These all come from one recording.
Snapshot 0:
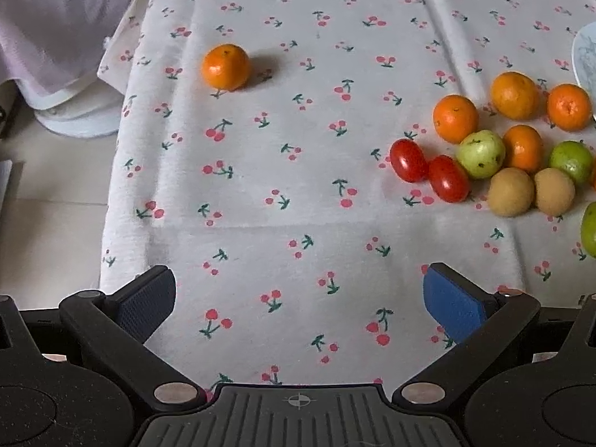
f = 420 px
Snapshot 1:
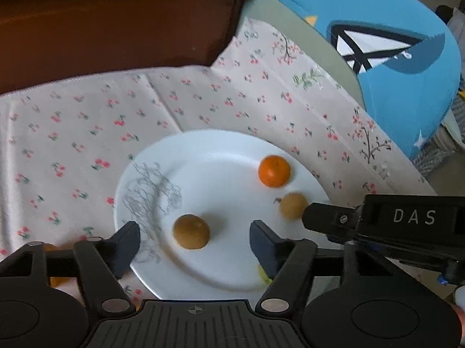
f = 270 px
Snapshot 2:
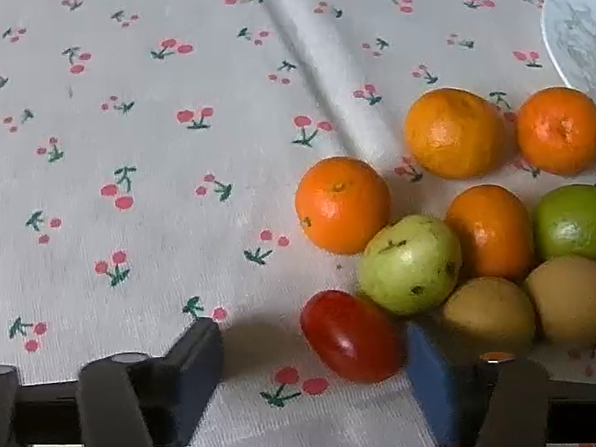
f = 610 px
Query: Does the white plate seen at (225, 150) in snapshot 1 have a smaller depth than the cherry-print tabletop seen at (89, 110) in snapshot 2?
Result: no
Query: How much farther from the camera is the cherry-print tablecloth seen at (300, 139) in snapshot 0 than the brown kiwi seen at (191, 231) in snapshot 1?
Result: 6.4 cm
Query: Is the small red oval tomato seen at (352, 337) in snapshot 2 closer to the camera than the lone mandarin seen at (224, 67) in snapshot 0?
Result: yes
